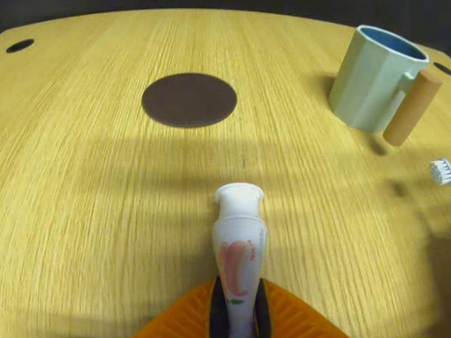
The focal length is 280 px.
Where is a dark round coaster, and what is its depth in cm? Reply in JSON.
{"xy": [189, 99], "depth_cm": 27.3}
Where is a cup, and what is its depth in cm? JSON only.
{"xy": [373, 77], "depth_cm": 21.7}
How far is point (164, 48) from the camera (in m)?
0.356
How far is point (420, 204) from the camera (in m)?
0.214
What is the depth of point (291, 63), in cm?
35.2
